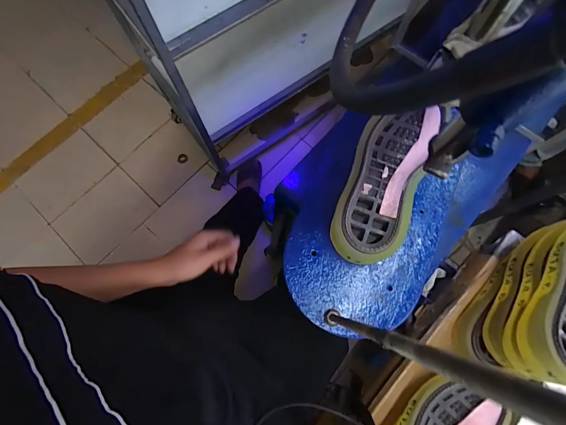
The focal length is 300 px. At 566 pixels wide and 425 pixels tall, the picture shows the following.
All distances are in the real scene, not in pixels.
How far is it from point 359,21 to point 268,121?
1.249 metres

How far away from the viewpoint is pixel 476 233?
4.115ft

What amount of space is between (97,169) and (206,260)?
1.230 meters

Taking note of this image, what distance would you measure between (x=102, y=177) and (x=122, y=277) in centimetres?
115.5

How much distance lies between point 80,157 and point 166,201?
46.2 centimetres

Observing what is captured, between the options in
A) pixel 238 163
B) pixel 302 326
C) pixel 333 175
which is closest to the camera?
pixel 333 175

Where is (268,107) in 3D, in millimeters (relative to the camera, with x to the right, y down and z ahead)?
(-52, -378, 1096)

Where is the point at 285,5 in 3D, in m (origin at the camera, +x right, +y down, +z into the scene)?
(0.012, -0.788, 1.153)

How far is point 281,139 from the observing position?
1.381 metres

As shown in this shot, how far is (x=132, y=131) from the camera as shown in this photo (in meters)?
1.441

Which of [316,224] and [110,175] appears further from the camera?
[110,175]

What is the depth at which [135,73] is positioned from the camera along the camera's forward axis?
1.445 meters

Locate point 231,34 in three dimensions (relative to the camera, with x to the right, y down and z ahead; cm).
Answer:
(-17.1, -58.6, 99.7)

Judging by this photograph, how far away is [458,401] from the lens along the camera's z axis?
1.482 feet

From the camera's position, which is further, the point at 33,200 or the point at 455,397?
the point at 33,200

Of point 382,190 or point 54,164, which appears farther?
point 54,164

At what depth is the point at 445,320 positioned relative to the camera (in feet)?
1.744

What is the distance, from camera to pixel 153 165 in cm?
143.6

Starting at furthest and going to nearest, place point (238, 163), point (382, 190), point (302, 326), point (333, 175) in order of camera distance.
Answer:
point (238, 163)
point (302, 326)
point (333, 175)
point (382, 190)

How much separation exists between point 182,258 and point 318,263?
0.217 metres

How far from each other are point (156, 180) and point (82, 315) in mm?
1229

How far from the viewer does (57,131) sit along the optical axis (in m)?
1.433

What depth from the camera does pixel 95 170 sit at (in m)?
1.419
